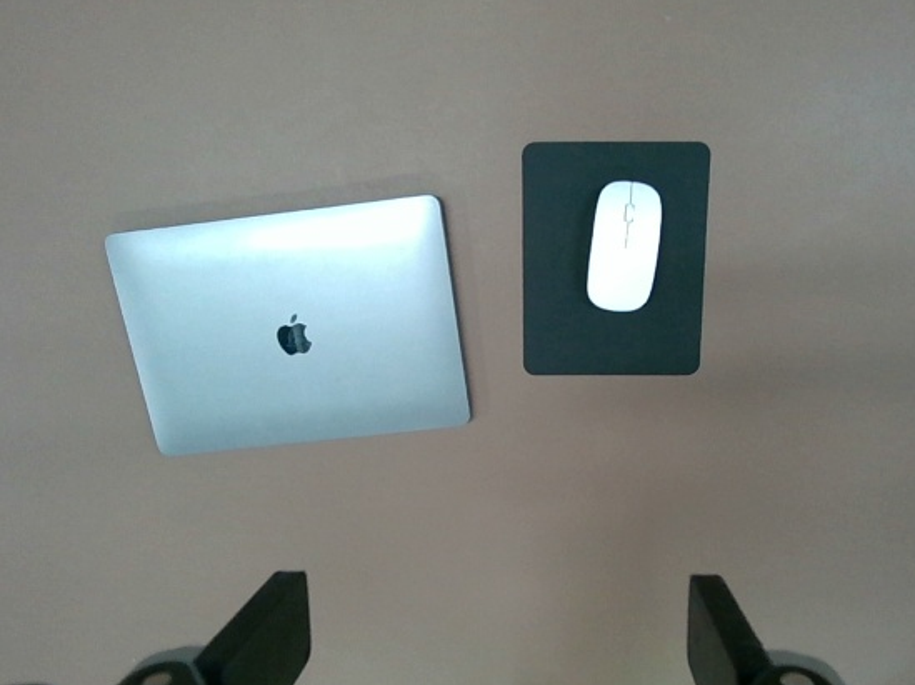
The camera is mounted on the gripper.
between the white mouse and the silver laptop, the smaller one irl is the white mouse.
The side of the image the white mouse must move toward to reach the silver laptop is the left.
